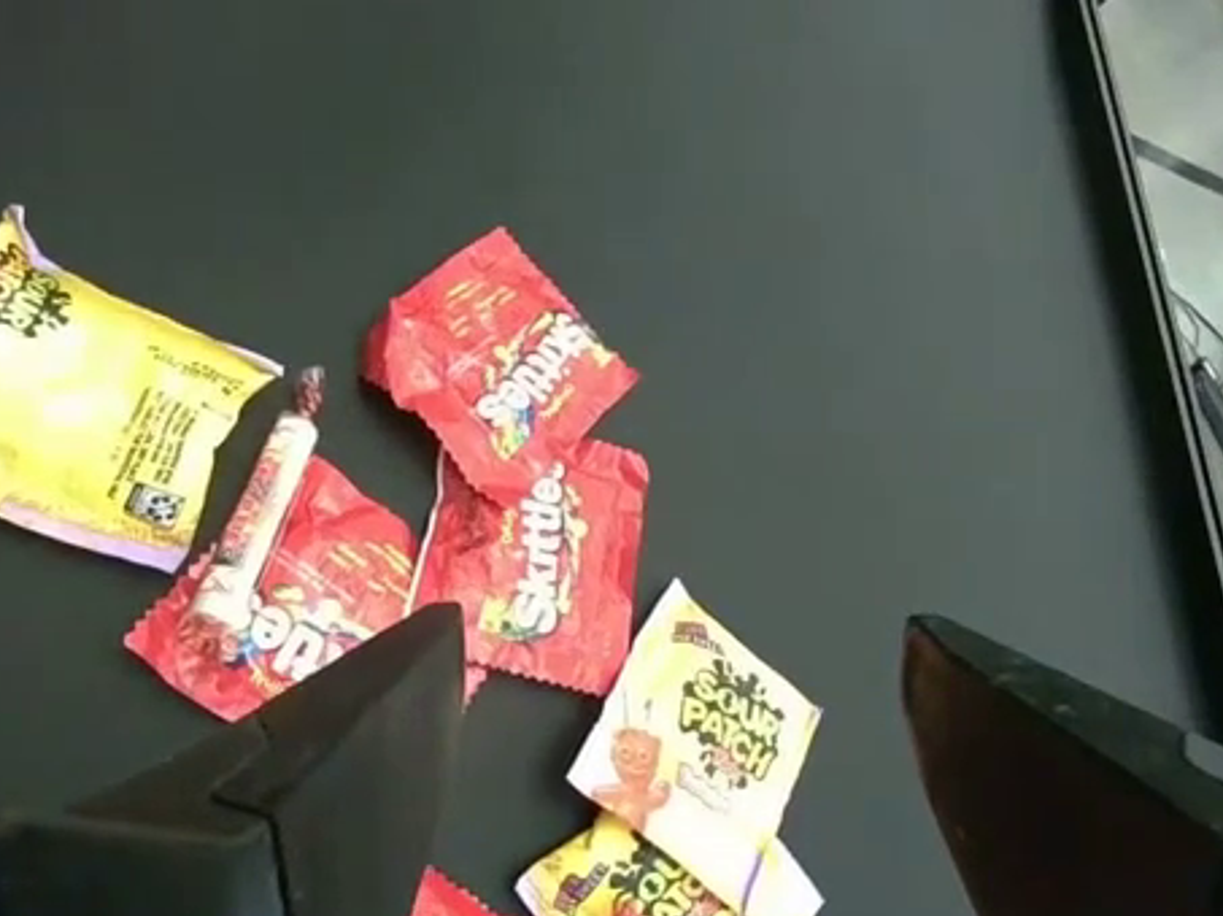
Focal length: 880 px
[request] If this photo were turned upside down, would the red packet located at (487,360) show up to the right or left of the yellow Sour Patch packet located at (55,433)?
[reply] left
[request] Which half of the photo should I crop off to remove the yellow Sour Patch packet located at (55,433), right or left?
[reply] left
